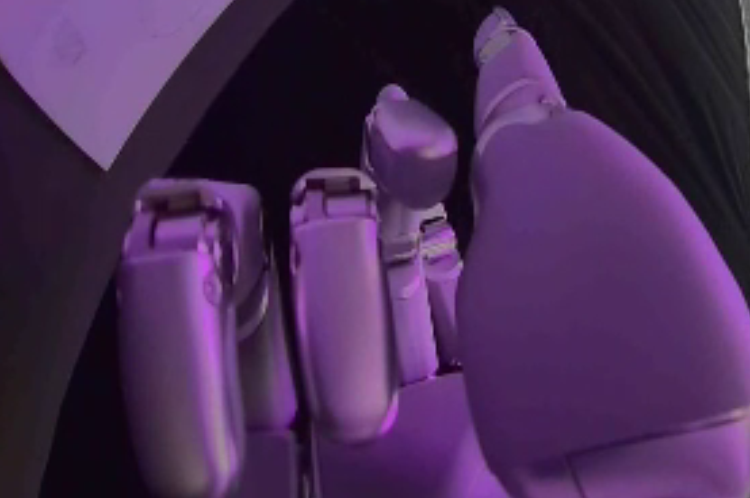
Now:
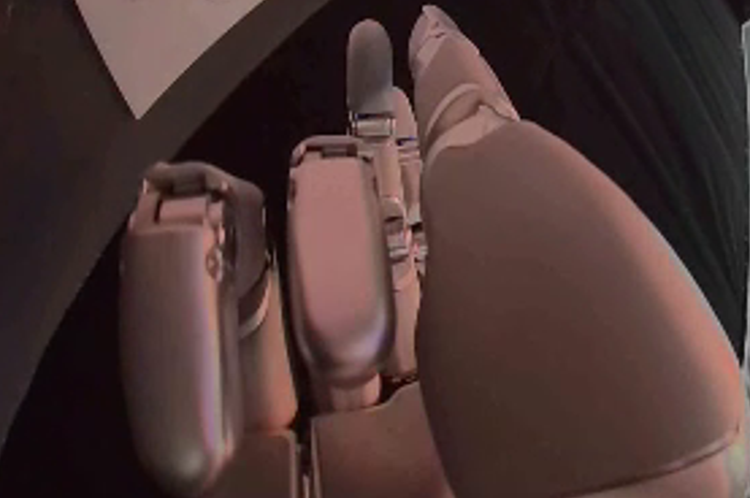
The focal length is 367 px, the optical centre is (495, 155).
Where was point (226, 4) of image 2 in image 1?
[174, 35]
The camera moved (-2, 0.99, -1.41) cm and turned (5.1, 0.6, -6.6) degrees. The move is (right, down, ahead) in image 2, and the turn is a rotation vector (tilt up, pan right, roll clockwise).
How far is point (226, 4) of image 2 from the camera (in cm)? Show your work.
Same point in image 1: (174, 35)
Lens distortion: too large to triangulate
Estimated depth: about 18.0 cm
